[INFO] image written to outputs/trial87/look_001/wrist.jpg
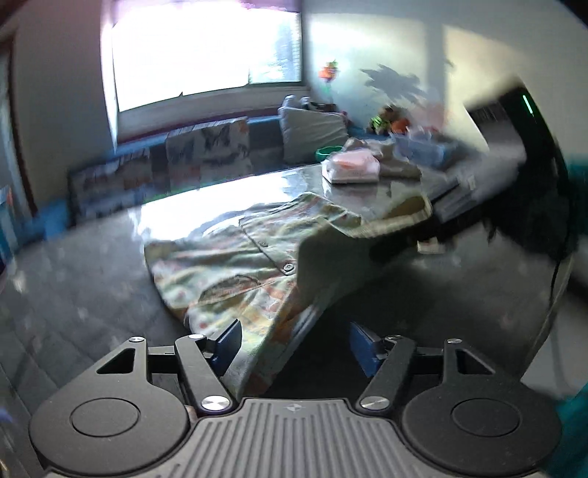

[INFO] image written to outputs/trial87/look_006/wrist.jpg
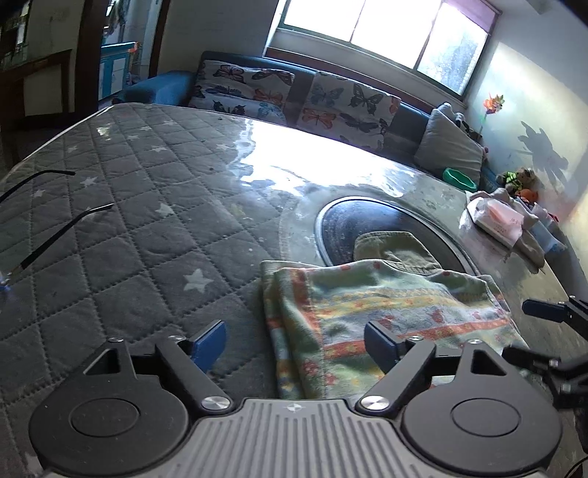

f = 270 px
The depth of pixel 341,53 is 195 centimeters.
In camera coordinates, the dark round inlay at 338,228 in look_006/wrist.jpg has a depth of 33 centimeters.
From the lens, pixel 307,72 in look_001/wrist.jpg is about 259 centimeters away.
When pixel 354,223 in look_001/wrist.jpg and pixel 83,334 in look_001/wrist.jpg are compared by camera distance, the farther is pixel 354,223 in look_001/wrist.jpg.
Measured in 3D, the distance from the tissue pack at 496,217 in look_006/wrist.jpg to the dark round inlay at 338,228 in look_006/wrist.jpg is 40 centimeters.
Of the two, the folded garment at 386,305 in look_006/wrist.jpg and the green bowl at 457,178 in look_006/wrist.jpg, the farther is the green bowl.
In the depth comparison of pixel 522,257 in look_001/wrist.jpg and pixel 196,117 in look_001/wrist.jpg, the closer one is pixel 522,257 in look_001/wrist.jpg.
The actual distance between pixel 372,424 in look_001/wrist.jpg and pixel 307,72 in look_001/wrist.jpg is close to 333 centimeters.
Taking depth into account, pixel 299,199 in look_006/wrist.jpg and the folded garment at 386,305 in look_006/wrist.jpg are 19 centimeters apart.
